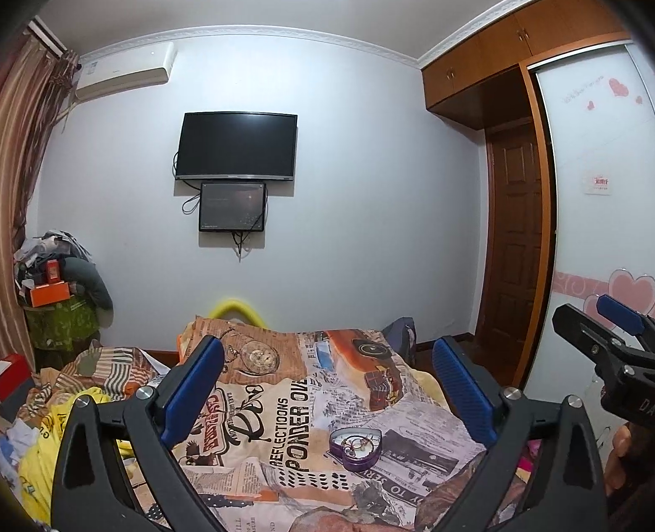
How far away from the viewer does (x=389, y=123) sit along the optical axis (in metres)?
1.687

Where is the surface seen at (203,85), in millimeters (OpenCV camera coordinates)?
(-837, -1213, 1276)

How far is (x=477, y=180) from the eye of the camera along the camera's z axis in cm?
200.3

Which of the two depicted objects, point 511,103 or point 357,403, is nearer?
point 357,403

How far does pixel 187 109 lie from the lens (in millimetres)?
1278

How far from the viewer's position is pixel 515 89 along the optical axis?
3.432 ft

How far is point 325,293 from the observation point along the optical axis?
1.713 m

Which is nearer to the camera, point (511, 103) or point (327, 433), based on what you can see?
point (327, 433)

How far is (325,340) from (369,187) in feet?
3.707

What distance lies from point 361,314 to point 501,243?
1351 millimetres

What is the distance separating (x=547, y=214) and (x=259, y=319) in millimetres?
1754

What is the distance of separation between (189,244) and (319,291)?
0.896 metres

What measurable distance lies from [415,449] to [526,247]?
1.901 m

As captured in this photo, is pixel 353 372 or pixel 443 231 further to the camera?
pixel 443 231

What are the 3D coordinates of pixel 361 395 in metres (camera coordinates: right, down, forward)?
(0.088, 0.330, 0.599)

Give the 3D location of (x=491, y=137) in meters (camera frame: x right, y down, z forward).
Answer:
(1.502, -1.179, 1.806)

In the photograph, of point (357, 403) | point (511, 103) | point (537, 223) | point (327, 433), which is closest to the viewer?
point (327, 433)

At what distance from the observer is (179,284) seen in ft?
4.696

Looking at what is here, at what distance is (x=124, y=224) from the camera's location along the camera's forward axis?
126.3cm

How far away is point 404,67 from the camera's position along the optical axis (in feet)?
5.443

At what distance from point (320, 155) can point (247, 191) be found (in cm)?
53.6

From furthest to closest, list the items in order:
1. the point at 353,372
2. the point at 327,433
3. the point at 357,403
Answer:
the point at 353,372 → the point at 357,403 → the point at 327,433

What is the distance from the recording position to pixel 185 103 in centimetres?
126.3
